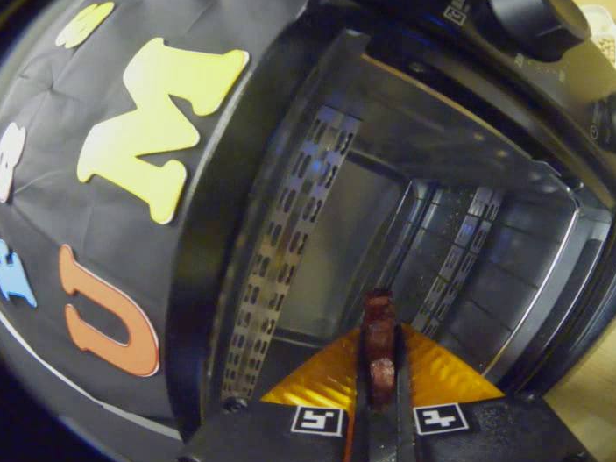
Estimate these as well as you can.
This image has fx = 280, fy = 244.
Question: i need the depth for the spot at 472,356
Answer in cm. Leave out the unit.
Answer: 13.5

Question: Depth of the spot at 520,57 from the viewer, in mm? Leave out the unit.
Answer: 47

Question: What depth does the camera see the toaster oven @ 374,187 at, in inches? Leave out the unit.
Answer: 11.1

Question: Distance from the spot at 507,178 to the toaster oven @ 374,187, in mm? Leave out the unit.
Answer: 167

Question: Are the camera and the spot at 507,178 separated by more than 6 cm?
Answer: Yes

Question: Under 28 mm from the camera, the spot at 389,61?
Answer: No

